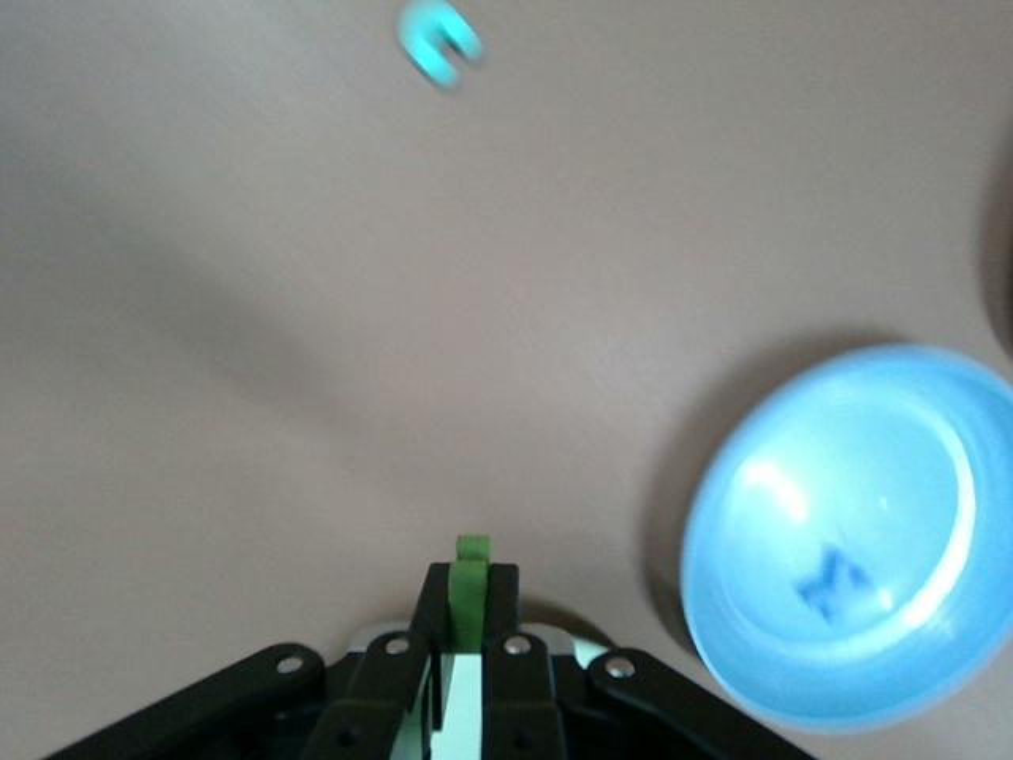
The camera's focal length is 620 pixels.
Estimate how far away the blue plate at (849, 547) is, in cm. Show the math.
Physical span ≈ 19.6 cm
Edges: (846, 355), (846, 729)
Span in pixels = 729 - 355 = 374 px
Depth = focal length · physical span / span in pixels = 620 · 19.6 / 374 = 32.5 cm
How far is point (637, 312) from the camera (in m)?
0.279
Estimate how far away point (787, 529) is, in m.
0.307
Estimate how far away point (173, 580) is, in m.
0.272
